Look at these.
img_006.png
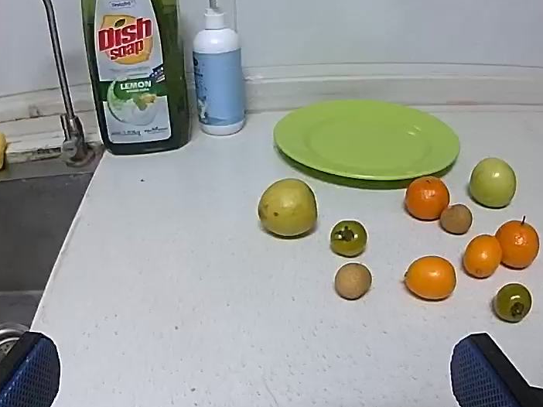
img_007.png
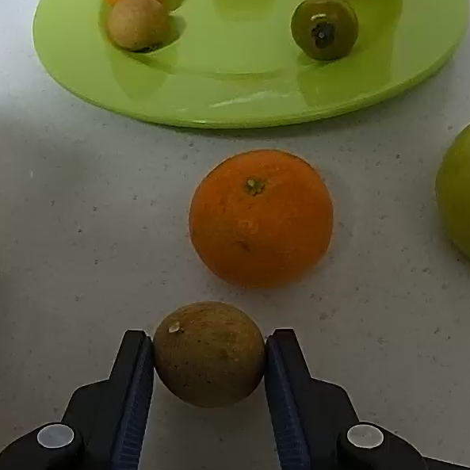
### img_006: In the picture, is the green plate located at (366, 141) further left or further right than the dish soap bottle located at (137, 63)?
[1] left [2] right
2

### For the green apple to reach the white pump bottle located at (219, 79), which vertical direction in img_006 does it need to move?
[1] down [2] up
2

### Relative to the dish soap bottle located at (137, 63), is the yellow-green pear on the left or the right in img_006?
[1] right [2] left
1

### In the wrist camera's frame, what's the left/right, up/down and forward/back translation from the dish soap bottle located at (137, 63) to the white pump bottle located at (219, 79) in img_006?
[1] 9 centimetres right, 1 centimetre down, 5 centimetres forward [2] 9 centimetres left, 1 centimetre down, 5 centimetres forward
1

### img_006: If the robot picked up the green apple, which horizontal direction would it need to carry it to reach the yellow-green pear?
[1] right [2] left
2

